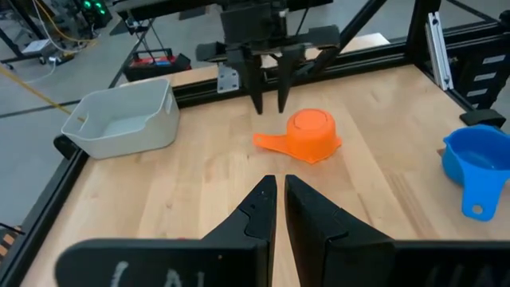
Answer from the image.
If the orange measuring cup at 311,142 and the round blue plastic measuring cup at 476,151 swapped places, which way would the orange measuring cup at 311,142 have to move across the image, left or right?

right

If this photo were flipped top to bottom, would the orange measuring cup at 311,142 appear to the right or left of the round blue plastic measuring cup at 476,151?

left

